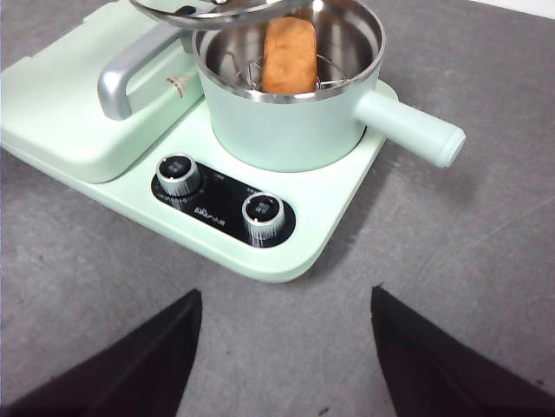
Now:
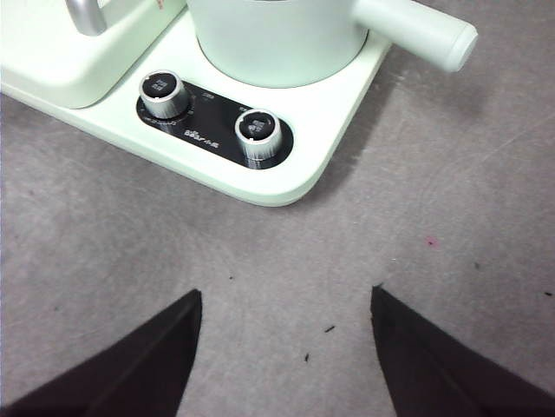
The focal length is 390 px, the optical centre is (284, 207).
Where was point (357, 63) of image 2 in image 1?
[357, 152]
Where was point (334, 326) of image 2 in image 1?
[328, 408]
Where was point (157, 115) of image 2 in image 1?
[170, 193]
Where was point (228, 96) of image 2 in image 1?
[237, 178]
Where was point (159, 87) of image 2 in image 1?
[175, 168]
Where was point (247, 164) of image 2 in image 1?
[251, 242]
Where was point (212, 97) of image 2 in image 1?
[222, 178]
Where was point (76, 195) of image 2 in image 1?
[84, 262]
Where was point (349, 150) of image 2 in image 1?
[348, 230]
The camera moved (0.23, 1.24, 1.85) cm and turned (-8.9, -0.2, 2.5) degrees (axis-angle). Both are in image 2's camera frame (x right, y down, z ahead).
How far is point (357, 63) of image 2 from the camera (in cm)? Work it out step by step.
Match in image 1: (357, 152)
Lens distortion: small
Corrected for the turn = (357, 152) rotated by (8.9, 0.2, -2.5) degrees = (357, 85)
Disparity in y = 85 - 63 = 22 px
Pixels from centre = 85 - 207 = -122 px
Depth = (focal length * move down - pixels from centre * move ahead) / disparity = (390 * 1.24 - (-122) * 1.85) / 22 = (483.6 - (-225.7)) / 22 = 709.3 / 22 = 32.2 cm
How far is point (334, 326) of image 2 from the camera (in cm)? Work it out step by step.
Match in image 1: (328, 408)
Lens distortion: small
Corrected for the turn = (328, 408) rotated by (8.9, 0.2, -2.5) degrees = (333, 335)
Disparity in y = 335 - 326 = 9 px, too small to triangulate
Estimated depth ~ 29.2 cm
